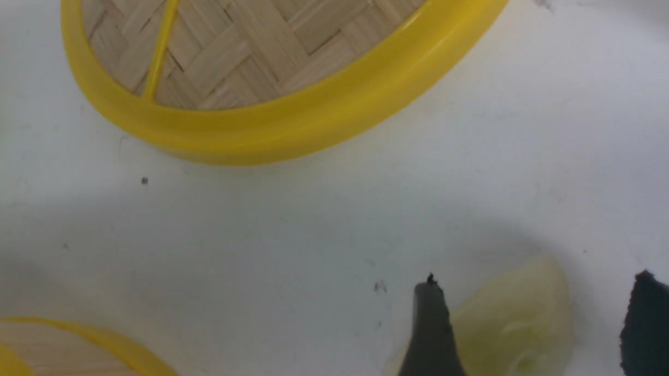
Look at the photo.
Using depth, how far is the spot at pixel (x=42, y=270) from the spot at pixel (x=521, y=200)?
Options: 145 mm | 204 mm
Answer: 204 mm
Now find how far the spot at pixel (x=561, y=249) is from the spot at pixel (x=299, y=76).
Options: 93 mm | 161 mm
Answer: 93 mm
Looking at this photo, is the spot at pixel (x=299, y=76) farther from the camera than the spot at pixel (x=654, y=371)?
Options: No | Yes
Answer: Yes
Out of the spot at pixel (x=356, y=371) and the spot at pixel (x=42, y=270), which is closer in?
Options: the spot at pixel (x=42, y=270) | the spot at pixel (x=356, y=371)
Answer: the spot at pixel (x=356, y=371)
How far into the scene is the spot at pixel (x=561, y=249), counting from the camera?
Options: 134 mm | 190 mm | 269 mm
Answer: 134 mm
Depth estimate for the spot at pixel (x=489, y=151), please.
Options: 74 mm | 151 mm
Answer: 151 mm
